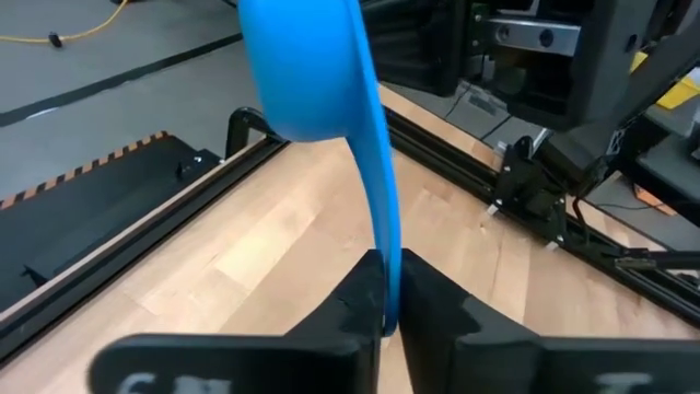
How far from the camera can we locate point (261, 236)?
38.8 centimetres

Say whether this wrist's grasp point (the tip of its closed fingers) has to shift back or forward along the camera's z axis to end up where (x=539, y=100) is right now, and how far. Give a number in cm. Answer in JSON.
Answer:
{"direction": "forward", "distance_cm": 3.9}

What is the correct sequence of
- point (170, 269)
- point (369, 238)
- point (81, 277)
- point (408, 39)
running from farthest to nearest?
1. point (369, 238)
2. point (170, 269)
3. point (81, 277)
4. point (408, 39)

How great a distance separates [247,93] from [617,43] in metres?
2.116

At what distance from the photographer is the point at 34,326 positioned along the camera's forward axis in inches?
10.08

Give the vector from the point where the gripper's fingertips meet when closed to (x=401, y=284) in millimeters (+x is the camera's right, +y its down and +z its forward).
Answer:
(2, 2, -20)

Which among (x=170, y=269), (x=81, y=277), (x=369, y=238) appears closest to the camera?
(x=81, y=277)

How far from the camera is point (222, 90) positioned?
197.5 centimetres

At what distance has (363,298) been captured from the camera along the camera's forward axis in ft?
0.237

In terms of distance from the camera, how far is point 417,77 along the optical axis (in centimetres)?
16.8

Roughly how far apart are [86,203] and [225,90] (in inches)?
42.33

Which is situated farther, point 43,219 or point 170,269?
point 43,219

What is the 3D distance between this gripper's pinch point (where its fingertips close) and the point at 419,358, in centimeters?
3.6

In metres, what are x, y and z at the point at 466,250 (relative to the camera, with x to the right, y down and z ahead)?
(0.156, 0.068, 0.488)

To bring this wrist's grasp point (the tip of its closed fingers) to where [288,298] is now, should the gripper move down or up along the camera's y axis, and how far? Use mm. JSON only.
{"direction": "down", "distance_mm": 77}

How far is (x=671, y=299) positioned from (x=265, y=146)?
2.150 ft

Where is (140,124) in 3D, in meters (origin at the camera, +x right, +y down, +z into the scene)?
(-0.970, -0.350, 1.601)

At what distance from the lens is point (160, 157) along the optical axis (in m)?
1.359

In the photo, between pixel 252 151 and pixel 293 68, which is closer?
pixel 293 68

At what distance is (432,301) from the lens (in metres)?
0.071

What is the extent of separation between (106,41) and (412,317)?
2469 millimetres

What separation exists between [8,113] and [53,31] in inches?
27.81

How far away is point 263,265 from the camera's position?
1.200ft

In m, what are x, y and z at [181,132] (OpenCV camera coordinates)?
(-0.806, -0.319, 1.648)

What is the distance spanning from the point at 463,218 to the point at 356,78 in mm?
468

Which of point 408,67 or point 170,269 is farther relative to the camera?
point 170,269

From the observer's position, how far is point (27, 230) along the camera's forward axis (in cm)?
101.7
